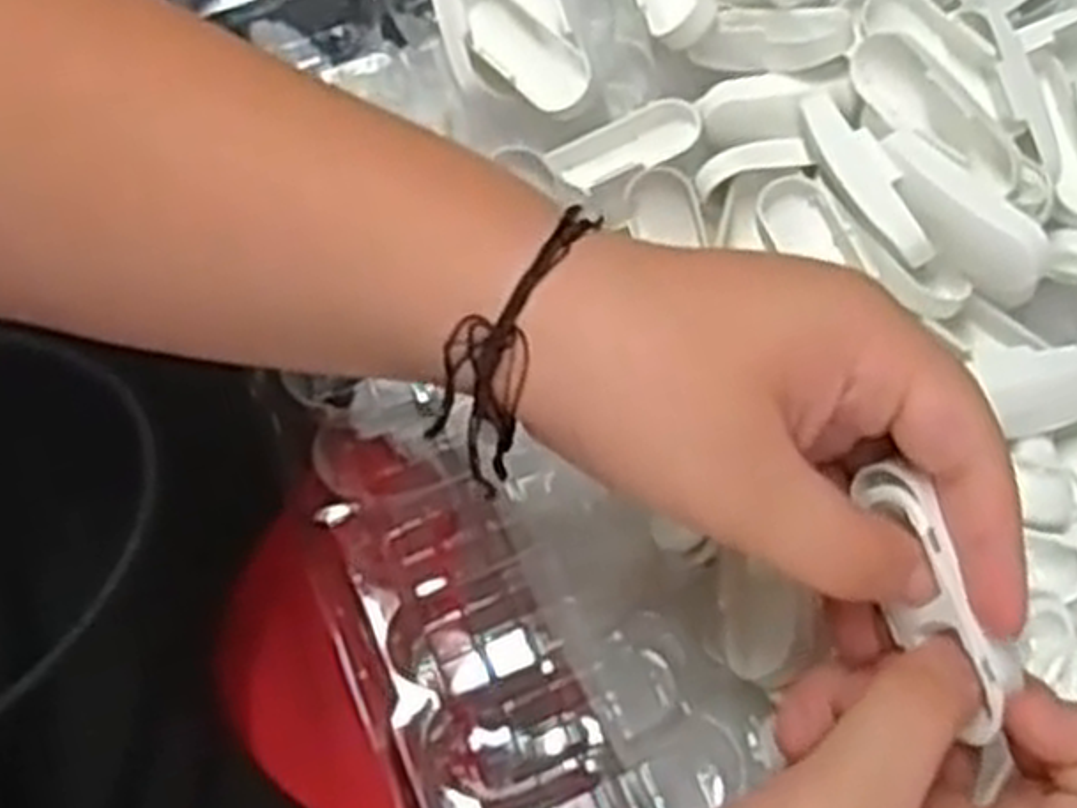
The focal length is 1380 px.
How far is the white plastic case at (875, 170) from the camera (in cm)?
43.0
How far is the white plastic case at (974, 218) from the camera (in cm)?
42.5
